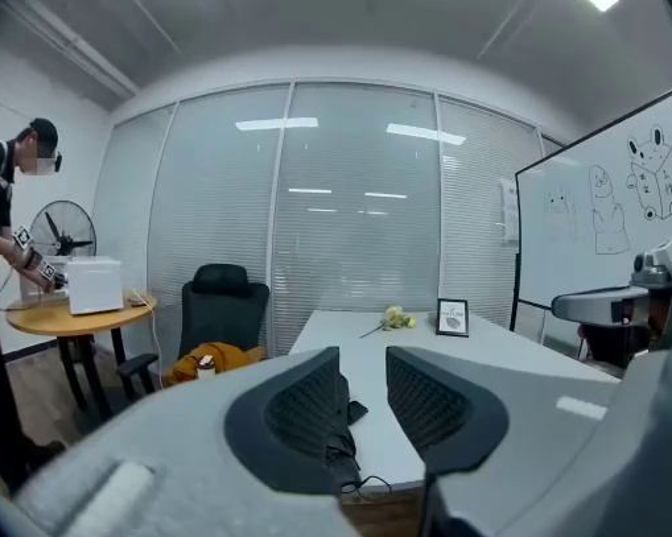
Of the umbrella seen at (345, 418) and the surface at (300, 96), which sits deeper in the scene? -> the surface at (300, 96)
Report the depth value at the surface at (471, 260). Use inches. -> 46.9 inches
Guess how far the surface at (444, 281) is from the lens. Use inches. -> 47.6 inches
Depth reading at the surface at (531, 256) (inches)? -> 36.2 inches
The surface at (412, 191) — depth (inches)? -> 46.6 inches
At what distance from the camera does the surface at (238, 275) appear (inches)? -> 43.9 inches
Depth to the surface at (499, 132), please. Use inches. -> 43.9 inches
